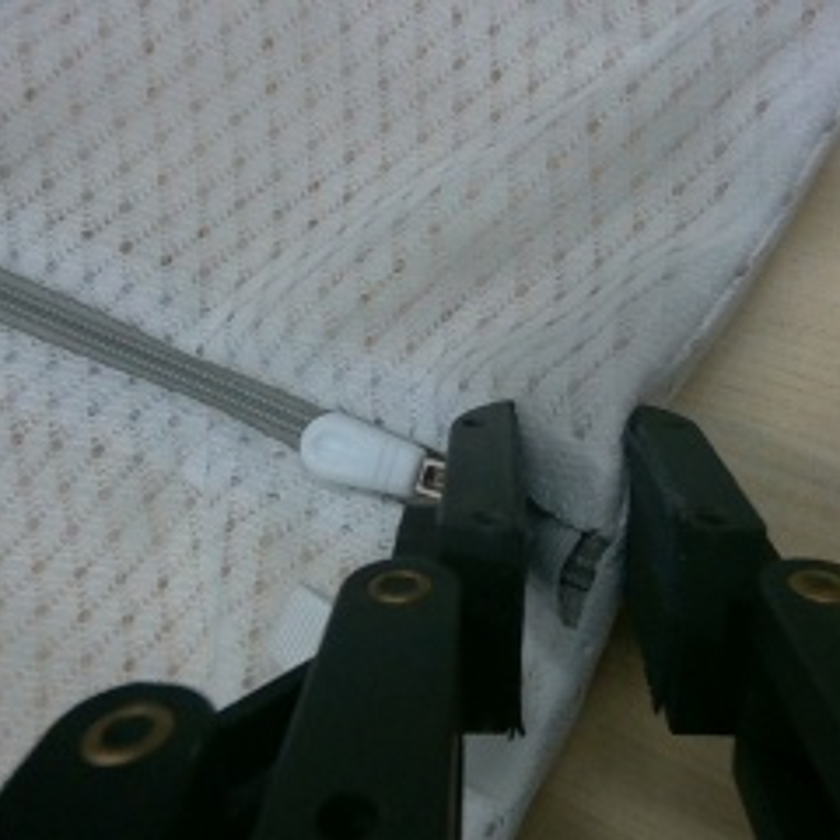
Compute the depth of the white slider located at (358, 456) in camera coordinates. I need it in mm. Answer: 107 mm
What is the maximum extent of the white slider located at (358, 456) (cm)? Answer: 1.9 cm
